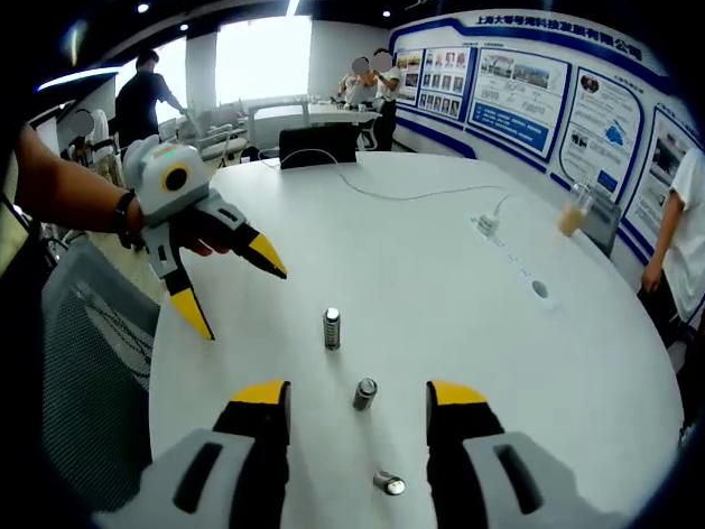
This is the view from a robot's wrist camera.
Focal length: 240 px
### How far back is point x=201, y=103 relative to point x=485, y=381, as seen by the camera (m)? Number only.
2.462

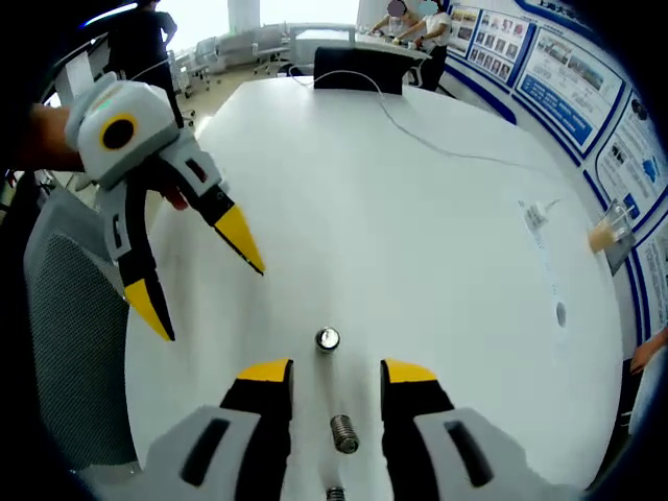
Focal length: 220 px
### How far back is point x=326, y=133 relative to point x=388, y=371, as seen by the camera (m)? Number only.
0.227

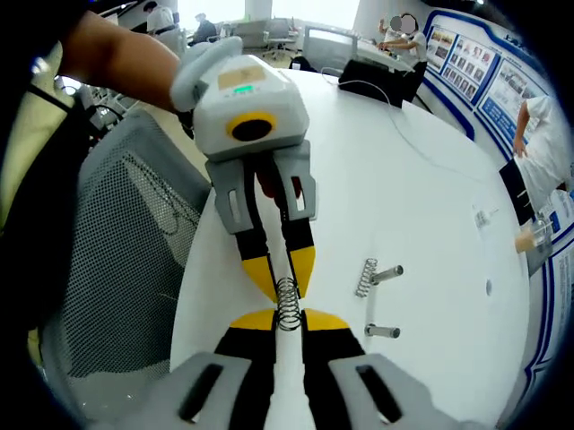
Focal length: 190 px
### How far back is point x=404, y=290 relative to point x=265, y=256, as seen by the camera (m)? Number only.
0.077

